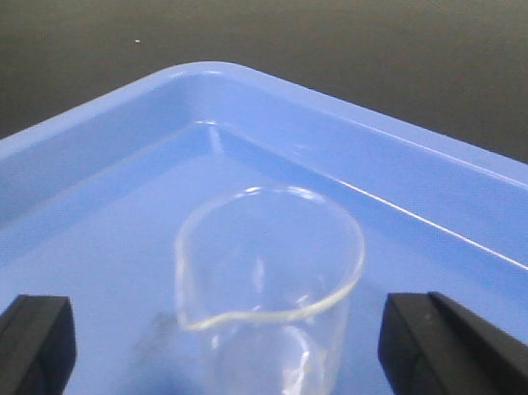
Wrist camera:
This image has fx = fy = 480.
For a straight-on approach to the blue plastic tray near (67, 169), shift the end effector 7.9 cm left and 0.1 cm up.
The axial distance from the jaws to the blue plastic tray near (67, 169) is 12.5 cm.
